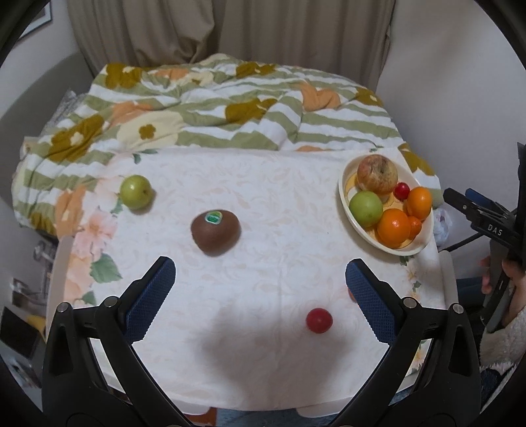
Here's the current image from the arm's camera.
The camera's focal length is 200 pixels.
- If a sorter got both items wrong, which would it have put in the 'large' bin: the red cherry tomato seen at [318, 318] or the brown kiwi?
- The red cherry tomato
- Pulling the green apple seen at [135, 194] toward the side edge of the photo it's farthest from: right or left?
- Right
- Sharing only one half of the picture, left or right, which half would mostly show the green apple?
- Left
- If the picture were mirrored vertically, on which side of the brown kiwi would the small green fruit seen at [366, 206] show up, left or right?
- Right
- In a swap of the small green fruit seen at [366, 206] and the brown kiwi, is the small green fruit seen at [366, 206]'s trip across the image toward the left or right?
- Left
